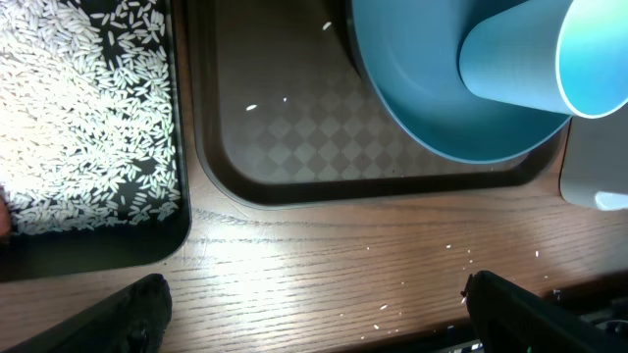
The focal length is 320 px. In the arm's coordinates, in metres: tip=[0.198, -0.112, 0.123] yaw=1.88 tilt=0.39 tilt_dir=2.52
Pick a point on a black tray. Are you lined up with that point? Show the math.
Black tray: pixel (315, 148)
Going straight down, the gripper lands at: (254, 184)
Error right in the picture ≈ 0.043 m
Error up in the picture ≈ 0.024 m
Picture right, in the arm's axes = (cos(yaw), sin(yaw)) = (cos(1.88), sin(1.88)) = (-0.304, 0.953)
Picture up, in the arm's axes = (-sin(yaw), cos(yaw)) = (-0.953, -0.304)
Move = error right × picture right + error up × picture up = 0.043 × (-0.304, 0.953) + 0.024 × (-0.953, -0.304) = (-0.036, 0.034) m
Target = tip + move = (0.198, -0.112) + (-0.036, 0.034) = (0.162, -0.078) m
Length of the move = √((-0.036)² + 0.034²) = 0.050 m
Lined up (within 0.02 m)? 0.050 ≥ 0.02, so no
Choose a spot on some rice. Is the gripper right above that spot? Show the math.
Rice: pixel (85, 107)
Going straight down, the gripper lands at: (254, 184)
Error right in the picture ≈ -0.092 m
Error up in the picture ≈ 0.051 m
Picture right, in the arm's axes = (cos(yaw), sin(yaw)) = (cos(1.88), sin(1.88)) = (-0.304, 0.953)
Picture up, in the arm's axes = (-sin(yaw), cos(yaw)) = (-0.953, -0.304)
Move = error right × picture right + error up × picture up = -0.092 × (-0.304, 0.953) + 0.051 × (-0.953, -0.304) = (-0.021, -0.103) m
Target = tip + move = (0.198, -0.112) + (-0.021, -0.103) = (0.177, -0.215) m
Length of the move = √((-0.021)² + (-0.103)²) = 0.105 m
Lined up (within 0.02 m)? 0.105 ≥ 0.02, so no
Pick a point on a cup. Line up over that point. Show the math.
Cup: pixel (544, 54)
Going straight down, the gripper lands at: (254, 184)
Error right in the picture ≈ 0.140 m
Error up in the picture ≈ 0.081 m
Picture right, in the arm's axes = (cos(yaw), sin(yaw)) = (cos(1.88), sin(1.88)) = (-0.304, 0.953)
Picture up, in the arm's axes = (-sin(yaw), cos(yaw)) = (-0.953, -0.304)
Move = error right × picture right + error up × picture up = 0.140 × (-0.304, 0.953) + 0.081 × (-0.953, -0.304) = (-0.120, 0.109) m
Target = tip + move = (0.198, -0.112) + (-0.120, 0.109) = (0.078, -0.003) m
Length of the move = √((-0.120)² + 0.109²) = 0.162 m
Lined up before the move (within 0.02 m)? 0.162 ≥ 0.02, so no
